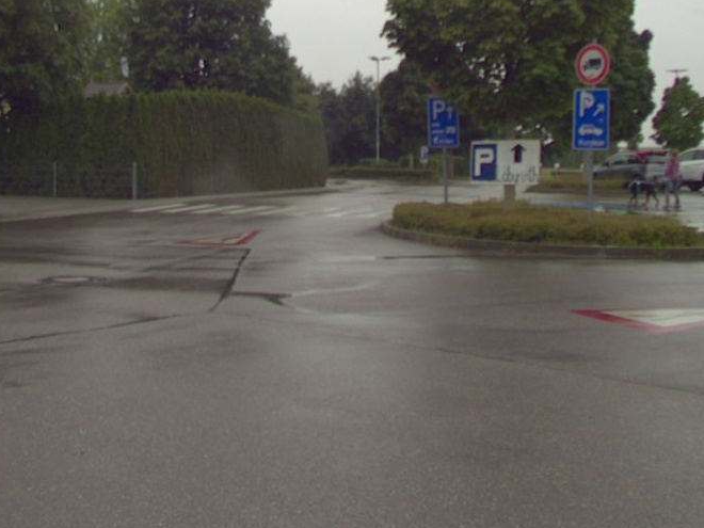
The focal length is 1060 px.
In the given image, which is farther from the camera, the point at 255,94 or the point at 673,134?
the point at 673,134

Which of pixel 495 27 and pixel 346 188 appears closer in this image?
pixel 495 27

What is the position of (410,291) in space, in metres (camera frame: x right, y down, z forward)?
(0.60, 0.28, 11.56)

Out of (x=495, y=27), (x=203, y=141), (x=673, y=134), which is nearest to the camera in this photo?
(x=495, y=27)

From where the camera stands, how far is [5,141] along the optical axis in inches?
1160

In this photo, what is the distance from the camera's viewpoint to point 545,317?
32.4ft

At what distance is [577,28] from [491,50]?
62.1 inches

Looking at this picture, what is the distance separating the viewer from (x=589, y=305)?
10.5 m

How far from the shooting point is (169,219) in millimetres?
30131

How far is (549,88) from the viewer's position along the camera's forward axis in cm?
1759

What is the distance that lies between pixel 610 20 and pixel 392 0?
3611mm

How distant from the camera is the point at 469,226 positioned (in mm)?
16913

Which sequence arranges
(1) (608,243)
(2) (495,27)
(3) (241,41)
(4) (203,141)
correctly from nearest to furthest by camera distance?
(1) (608,243), (2) (495,27), (4) (203,141), (3) (241,41)

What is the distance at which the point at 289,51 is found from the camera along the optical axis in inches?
1769

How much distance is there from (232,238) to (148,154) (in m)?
11.1

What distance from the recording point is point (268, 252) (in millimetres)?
16358

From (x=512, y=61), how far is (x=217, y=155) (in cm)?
1730

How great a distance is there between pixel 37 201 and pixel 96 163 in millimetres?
2141

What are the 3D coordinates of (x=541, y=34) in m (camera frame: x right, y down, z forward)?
(3.36, -4.01, 19.35)

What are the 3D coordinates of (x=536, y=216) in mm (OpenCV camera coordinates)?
(2908, -784, 17666)

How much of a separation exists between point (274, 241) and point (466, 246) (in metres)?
3.42

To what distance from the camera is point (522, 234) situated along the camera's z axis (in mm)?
16254

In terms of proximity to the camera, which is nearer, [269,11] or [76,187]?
[76,187]
